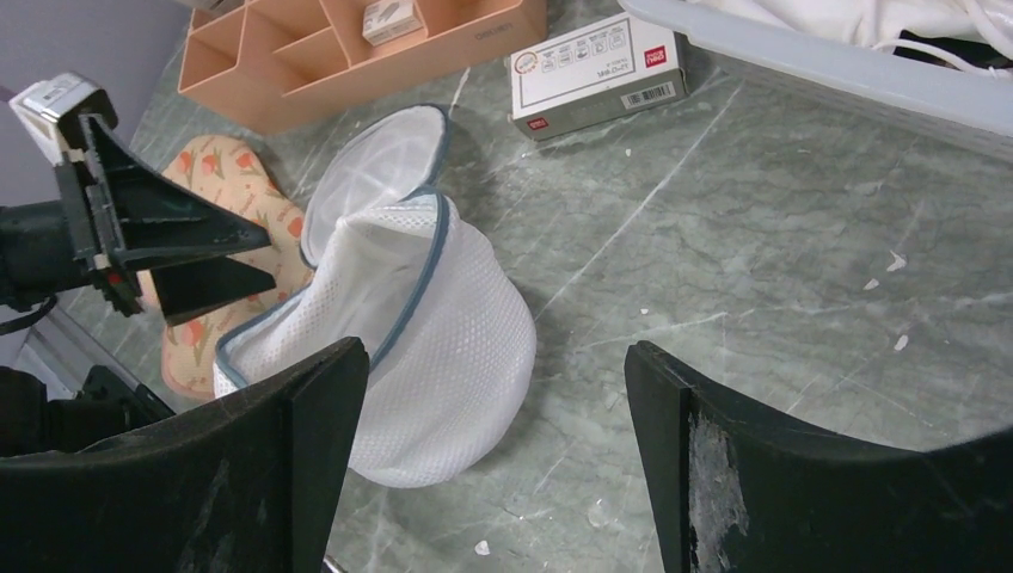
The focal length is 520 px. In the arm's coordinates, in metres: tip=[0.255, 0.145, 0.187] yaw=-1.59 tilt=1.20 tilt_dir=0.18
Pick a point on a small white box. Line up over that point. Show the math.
Small white box: at (602, 72)
Going straight down, the gripper lands at: (646, 391)
Offset right in the image ≈ -0.007 m
Offset up in the image ≈ 0.197 m
Image right, in the arm's axes = (cos(yaw), sin(yaw)) = (cos(-1.59), sin(-1.59)) = (-0.019, -1.000)
Image up, in the arm's axes = (-sin(yaw), cos(yaw)) = (1.000, -0.019)
Move = offset right × image right + offset up × image up = -0.007 × (-0.019, -1.000) + 0.197 × (1.000, -0.019) = (0.197, 0.003) m
Target = tip + move = (0.255, 0.145) + (0.197, 0.003) = (0.452, 0.148) m
Length of the move = √(0.197² + 0.003²) = 0.197 m
Lined up before the move (within 0.02 m)? 0.197 ≥ 0.02, so no
